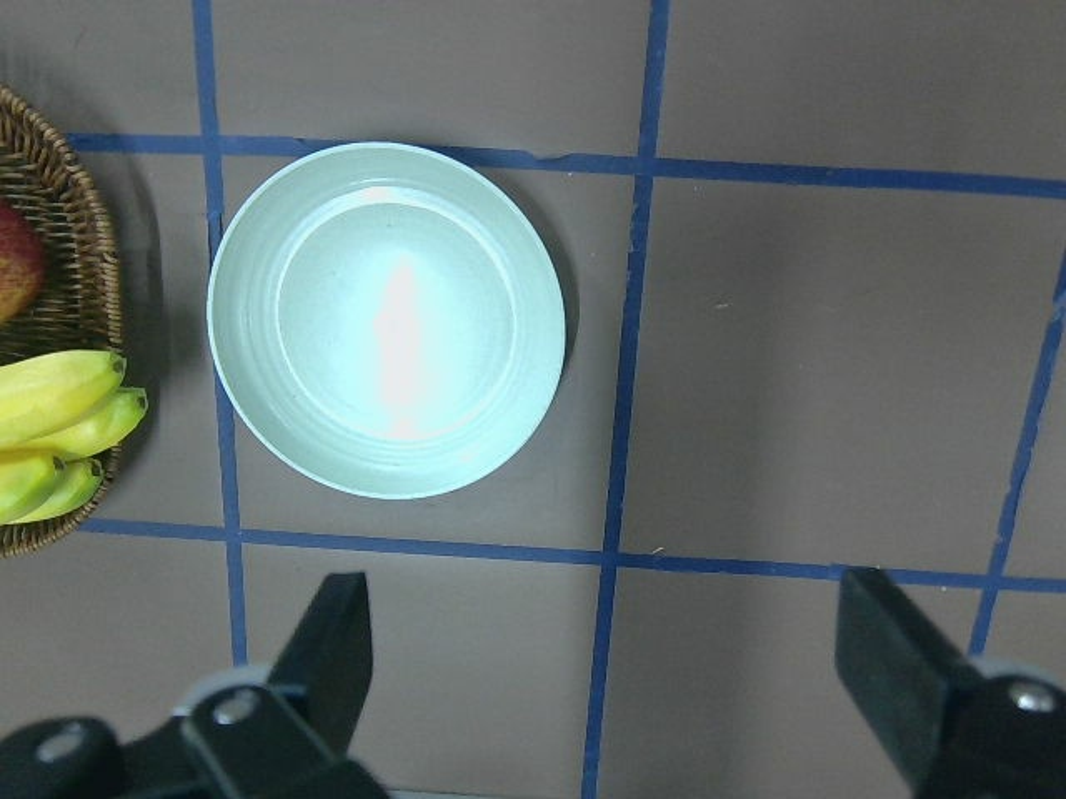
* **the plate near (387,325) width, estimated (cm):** 19.7
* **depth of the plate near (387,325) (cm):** 45.0
